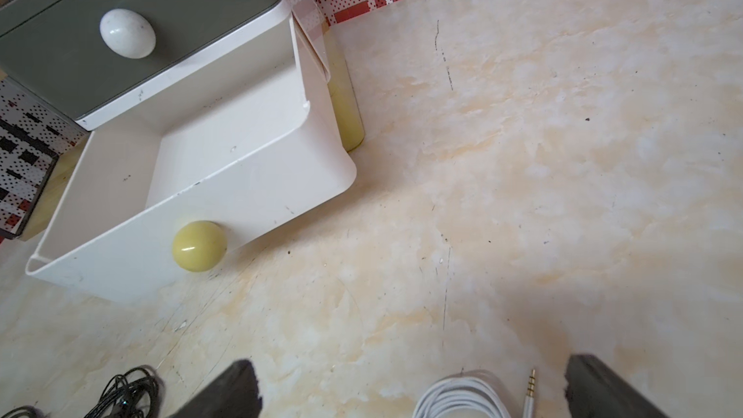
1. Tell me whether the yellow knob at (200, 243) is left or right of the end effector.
Left
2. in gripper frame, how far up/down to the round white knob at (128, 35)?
8.0 cm up
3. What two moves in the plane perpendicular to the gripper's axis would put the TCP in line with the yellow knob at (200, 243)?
12.6 cm left, 2.2 cm down
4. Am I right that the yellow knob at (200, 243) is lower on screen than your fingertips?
No
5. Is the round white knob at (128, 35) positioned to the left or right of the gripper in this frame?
Left
